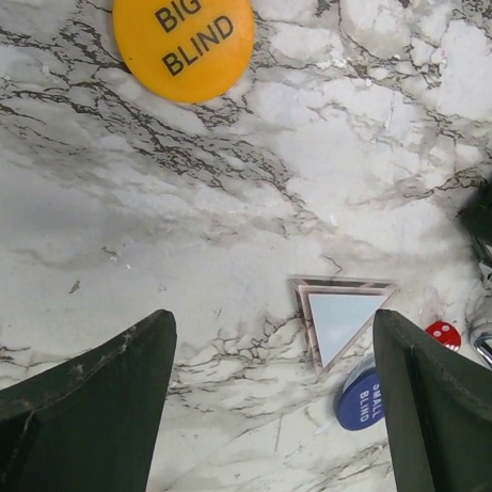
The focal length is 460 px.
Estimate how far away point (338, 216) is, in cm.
22.9
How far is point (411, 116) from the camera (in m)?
0.223
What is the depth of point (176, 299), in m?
0.206
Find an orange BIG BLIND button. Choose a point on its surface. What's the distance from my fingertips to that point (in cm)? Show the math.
Where the fingertips would meet: at (276, 320), depth ≈ 14.9 cm
Orange BIG BLIND button: at (186, 37), depth ≈ 15.7 cm
Forward = object depth - fingertip depth = 15.7 - 14.9 = 0.8 cm
Right of the fingertips ≈ -3.1 cm
Down from the fingertips ≈ -9.5 cm
Straight-line distance = sqrt(forward^2 + right^2 + down^2) = sqrt(0.8^2 + (-3.1)^2 + (-9.5)^2) = 10.0 cm
